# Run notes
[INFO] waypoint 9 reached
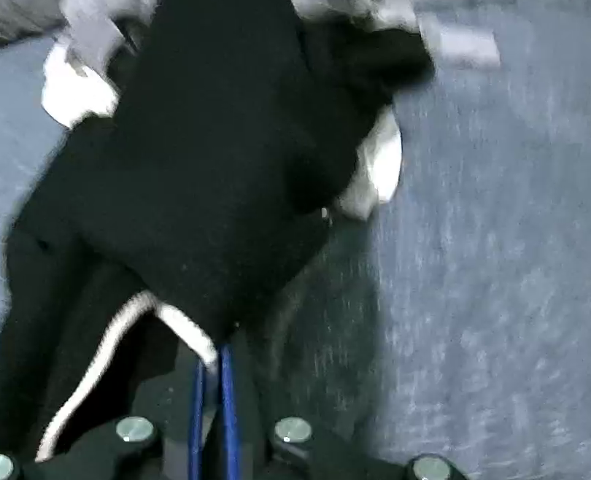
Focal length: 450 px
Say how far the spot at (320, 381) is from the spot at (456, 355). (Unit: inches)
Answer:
distance from the spot at (320, 381) to the spot at (456, 355) is roughly 3 in
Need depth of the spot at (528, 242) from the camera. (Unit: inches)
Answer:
The range from the camera to the spot at (528, 242) is 12 in.
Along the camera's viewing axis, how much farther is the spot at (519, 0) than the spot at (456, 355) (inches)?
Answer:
Measured from the camera, the spot at (519, 0) sits behind the spot at (456, 355) by 12 in.
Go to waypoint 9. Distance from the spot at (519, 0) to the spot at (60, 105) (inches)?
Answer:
The spot at (519, 0) lies at a distance from the spot at (60, 105) of about 28 in.
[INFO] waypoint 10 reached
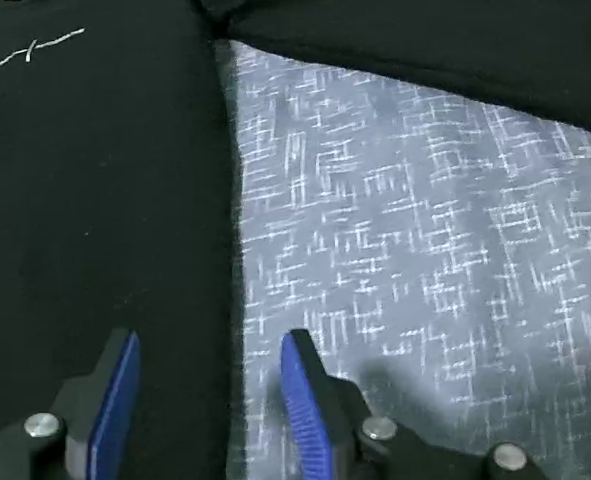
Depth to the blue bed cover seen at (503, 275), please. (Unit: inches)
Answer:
The blue bed cover seen at (503, 275) appears at a camera distance of 7 in.
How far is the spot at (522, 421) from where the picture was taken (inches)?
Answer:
Measured from the camera, the spot at (522, 421) is 6 in away.
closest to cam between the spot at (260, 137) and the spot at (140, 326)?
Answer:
For the spot at (260, 137) versus the spot at (140, 326), closer to the camera is the spot at (140, 326).
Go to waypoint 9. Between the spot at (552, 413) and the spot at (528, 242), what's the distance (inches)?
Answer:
As the crow flies, the spot at (552, 413) to the spot at (528, 242) is 5 in.
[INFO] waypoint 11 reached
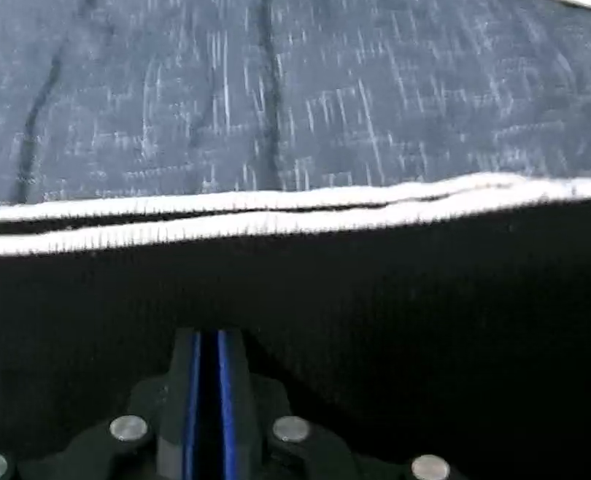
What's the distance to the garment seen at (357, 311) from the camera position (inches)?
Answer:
From the viewpoint of this photo, the garment seen at (357, 311) is 5 in away.
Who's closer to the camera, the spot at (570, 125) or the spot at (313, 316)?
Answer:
Of the two, the spot at (570, 125) and the spot at (313, 316), the one nearest the camera is the spot at (313, 316).
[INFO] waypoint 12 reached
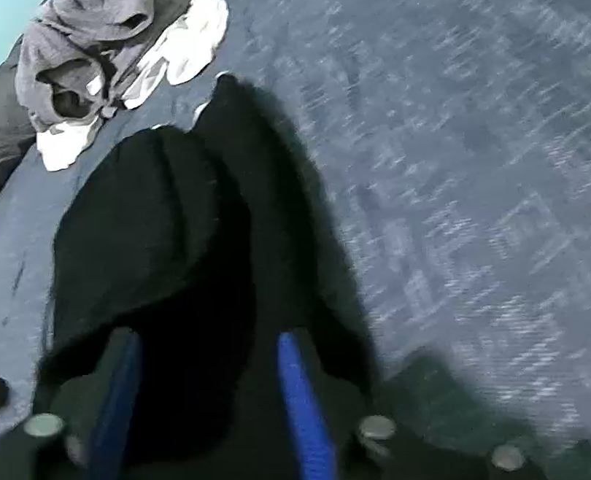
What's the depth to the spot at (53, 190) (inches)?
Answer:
The z-distance from the camera to the spot at (53, 190) is 25 in.
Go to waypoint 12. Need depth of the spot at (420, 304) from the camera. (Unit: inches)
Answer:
Looking through the camera, the spot at (420, 304) is about 6 in away.
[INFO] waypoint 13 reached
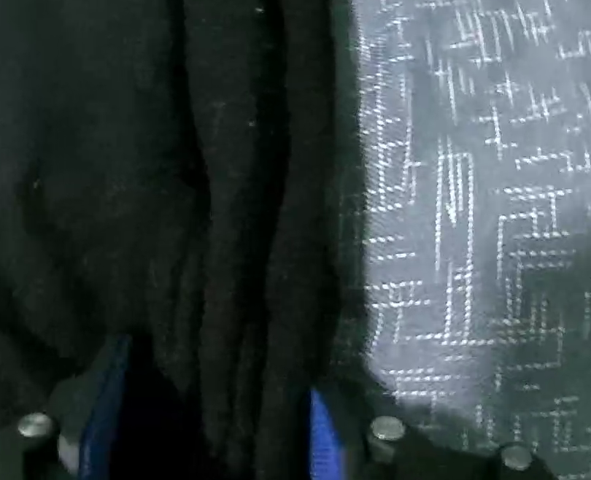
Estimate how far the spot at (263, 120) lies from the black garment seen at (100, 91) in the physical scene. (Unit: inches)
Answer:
The distance of the black garment seen at (100, 91) from the spot at (263, 120) is about 2 in.
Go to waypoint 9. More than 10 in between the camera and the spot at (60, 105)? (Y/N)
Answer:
Y
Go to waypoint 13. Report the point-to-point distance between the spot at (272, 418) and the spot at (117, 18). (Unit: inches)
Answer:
The direct distance between the spot at (272, 418) and the spot at (117, 18) works out to 5 in.
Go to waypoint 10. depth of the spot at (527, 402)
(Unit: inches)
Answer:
The range from the camera to the spot at (527, 402) is 6 in.
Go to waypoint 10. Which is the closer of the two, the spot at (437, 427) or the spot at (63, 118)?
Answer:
Checking the spot at (437, 427) against the spot at (63, 118), the one with less depth is the spot at (437, 427).
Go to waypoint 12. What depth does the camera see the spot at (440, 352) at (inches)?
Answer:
The range from the camera to the spot at (440, 352) is 5 in.
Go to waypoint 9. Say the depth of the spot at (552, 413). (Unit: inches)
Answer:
Relative to the camera, the spot at (552, 413) sits at a depth of 9 in.
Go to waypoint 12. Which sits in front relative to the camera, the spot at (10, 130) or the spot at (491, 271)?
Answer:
Of the spot at (10, 130) and the spot at (491, 271), nearest the camera position is the spot at (491, 271).
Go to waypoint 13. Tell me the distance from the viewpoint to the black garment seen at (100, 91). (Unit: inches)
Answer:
The camera sees the black garment seen at (100, 91) at a depth of 5 in.
